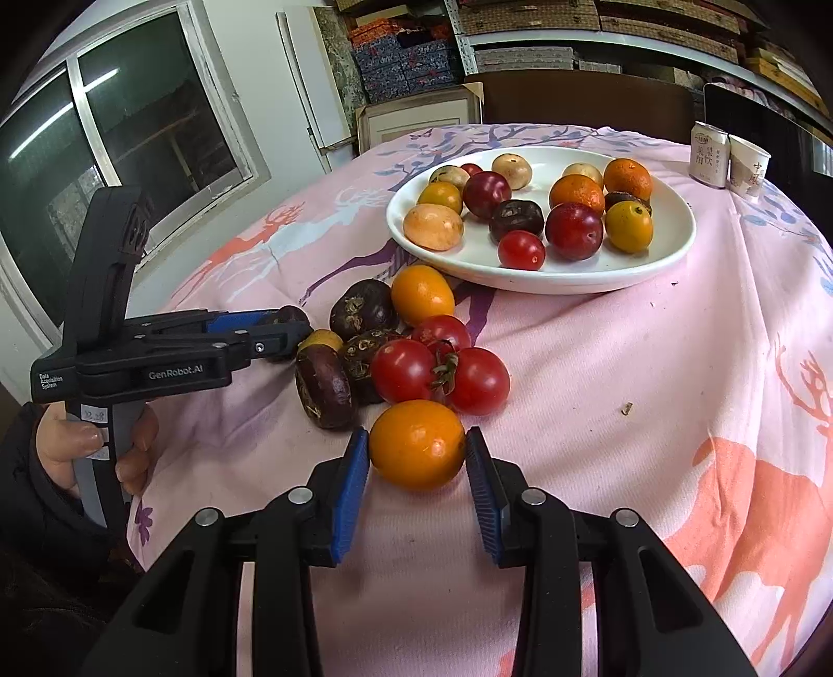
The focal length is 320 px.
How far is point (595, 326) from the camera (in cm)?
15.8
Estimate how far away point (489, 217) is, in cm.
23.8
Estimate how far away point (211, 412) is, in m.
0.184
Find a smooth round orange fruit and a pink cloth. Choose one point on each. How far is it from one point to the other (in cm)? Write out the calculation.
Smooth round orange fruit: pixel (417, 440), depth ≈ 10.8 cm
Pink cloth: pixel (638, 344), depth ≈ 14.4 cm
Difference across the image ≈ 12.4 cm
Depth difference = 14.4 − 10.8 = 3.6 cm
Straight-line distance = √(difference across the image² + depth difference²) = √(12.4² + 3.6²) = 12.9 cm
